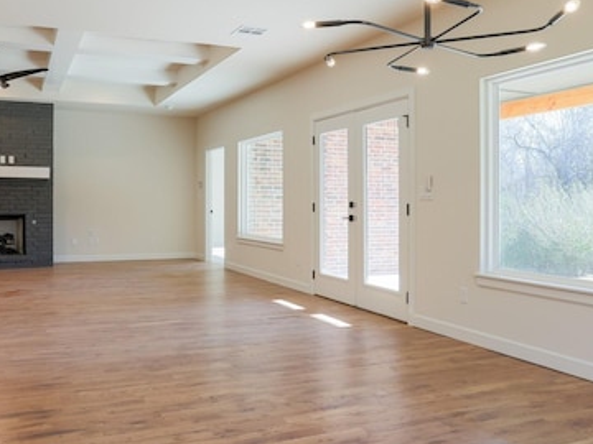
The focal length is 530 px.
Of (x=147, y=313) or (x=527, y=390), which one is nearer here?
(x=527, y=390)

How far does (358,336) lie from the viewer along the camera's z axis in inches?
176

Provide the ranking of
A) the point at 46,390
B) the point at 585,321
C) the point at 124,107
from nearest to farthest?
the point at 46,390, the point at 585,321, the point at 124,107

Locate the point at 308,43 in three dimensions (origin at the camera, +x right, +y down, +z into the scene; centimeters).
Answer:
(10, -180, 531)

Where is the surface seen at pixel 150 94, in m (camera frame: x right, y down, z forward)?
(-2.43, -2.12, 8.42)

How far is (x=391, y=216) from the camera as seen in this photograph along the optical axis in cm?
521

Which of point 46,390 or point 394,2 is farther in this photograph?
point 394,2

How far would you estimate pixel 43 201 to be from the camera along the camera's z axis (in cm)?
827

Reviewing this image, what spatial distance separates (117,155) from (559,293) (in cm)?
758

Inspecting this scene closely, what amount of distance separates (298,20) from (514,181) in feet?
7.21

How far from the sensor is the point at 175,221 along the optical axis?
982cm

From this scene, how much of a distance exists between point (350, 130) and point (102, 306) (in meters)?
3.16

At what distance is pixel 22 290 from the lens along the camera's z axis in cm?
608

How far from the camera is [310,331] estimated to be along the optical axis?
15.0ft

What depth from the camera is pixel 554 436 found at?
108 inches

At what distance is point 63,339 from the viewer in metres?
3.99

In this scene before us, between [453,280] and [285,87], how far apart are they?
3.44 meters

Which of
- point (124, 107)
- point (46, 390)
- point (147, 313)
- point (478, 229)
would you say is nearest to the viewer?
point (46, 390)

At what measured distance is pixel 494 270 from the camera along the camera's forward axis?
4252 mm

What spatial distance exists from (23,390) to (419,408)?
2206 millimetres

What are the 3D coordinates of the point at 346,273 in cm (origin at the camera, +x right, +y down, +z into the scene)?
(51, 55, 587)

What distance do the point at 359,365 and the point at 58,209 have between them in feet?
22.9
